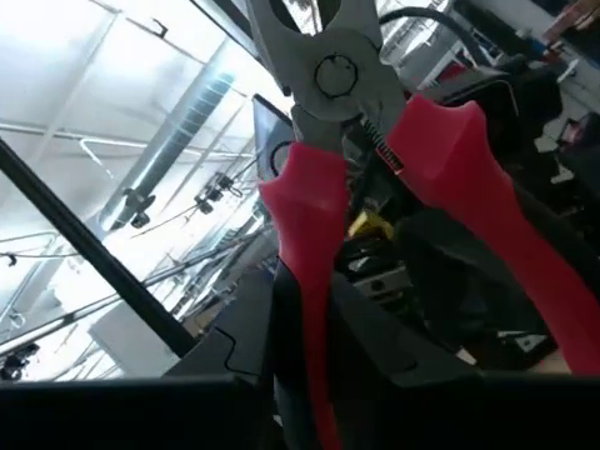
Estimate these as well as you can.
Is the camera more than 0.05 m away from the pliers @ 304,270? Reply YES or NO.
YES
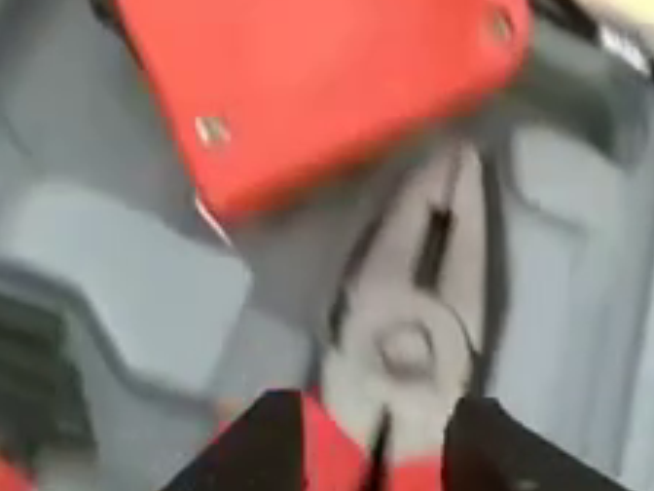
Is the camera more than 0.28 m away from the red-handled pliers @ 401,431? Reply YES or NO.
NO
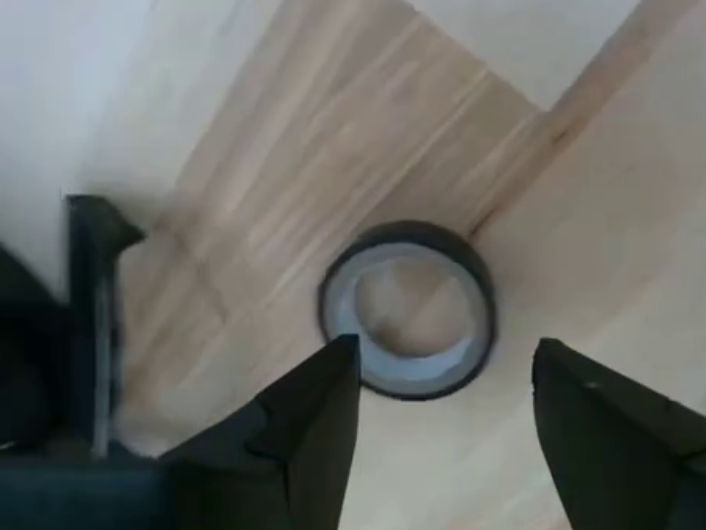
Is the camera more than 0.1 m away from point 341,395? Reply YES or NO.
NO
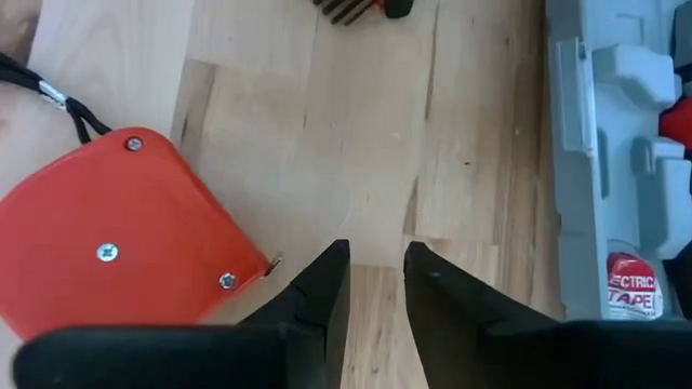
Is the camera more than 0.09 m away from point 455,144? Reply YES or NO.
YES
